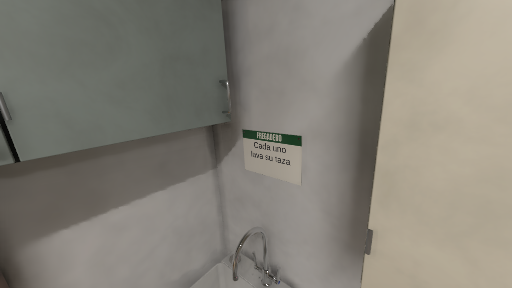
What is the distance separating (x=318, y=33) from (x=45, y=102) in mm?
667

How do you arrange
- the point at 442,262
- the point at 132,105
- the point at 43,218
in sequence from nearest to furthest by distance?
the point at 442,262, the point at 132,105, the point at 43,218

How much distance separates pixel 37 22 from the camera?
1.053ft

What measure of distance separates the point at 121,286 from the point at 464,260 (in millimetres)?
1071

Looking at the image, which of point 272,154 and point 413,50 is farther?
point 272,154

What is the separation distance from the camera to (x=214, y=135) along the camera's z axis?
40.45 inches

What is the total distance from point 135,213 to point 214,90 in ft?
2.006

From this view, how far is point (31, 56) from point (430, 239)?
66.7 cm

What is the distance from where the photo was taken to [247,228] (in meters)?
1.030

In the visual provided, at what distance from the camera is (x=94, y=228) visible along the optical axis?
68.4 centimetres

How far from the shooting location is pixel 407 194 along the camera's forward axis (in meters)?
0.248

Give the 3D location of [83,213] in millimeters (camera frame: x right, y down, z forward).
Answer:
(-596, 240, 655)

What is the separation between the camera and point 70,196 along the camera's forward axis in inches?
24.55

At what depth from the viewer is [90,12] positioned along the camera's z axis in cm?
36.9

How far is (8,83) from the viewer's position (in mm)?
306

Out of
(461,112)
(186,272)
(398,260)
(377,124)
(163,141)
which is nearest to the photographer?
(461,112)

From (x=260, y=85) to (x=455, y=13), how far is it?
23.84 inches

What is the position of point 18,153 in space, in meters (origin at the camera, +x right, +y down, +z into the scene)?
(-0.406, 0.016, 0.324)

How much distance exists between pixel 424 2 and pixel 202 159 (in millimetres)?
955

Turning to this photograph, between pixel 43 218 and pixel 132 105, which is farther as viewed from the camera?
pixel 43 218

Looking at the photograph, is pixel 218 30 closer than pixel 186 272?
Yes

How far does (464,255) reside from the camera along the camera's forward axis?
0.225 m

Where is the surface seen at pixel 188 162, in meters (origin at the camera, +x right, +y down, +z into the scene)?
(-0.336, 0.092, 0.942)
